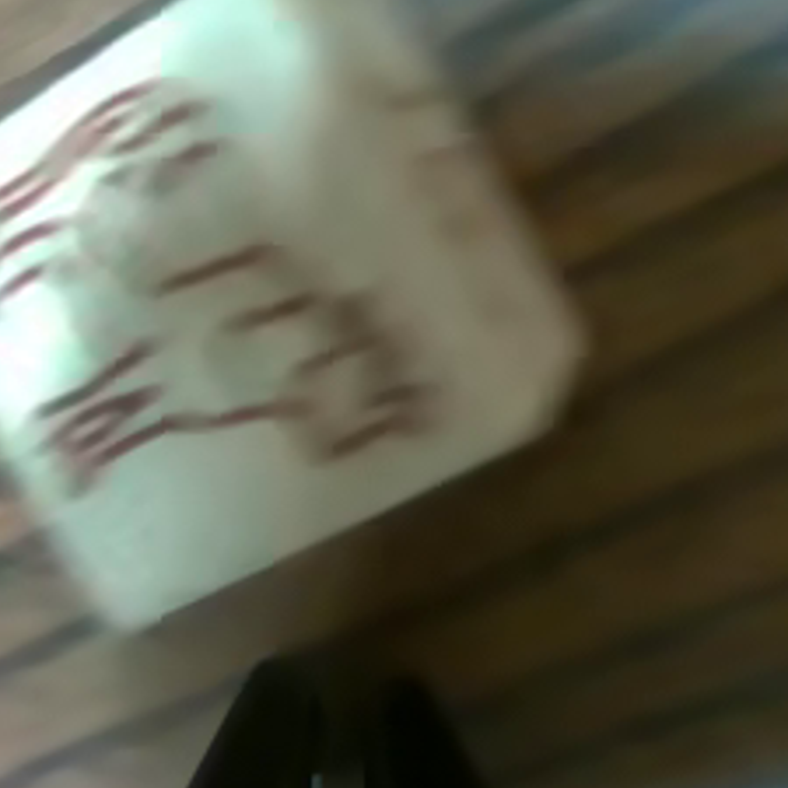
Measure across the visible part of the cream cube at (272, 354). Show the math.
Real size ≈ 3.0 cm
Edge pixels: (98, 54), (366, 517)
Apparent size = √((366 - 98)² + (517 - 54)²) = 535 px
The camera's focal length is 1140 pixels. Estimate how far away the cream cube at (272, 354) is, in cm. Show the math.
Depth = focal length · real size / apparent size = 1140 · 3.0 / 535 = 6.4 cm
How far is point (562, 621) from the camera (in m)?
0.09
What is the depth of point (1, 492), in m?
0.10
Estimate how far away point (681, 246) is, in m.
0.09
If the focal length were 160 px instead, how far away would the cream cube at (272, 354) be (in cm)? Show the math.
Depth = focal length · real size / apparent size = 160 · 3.0 / 535 = 0.9 cm
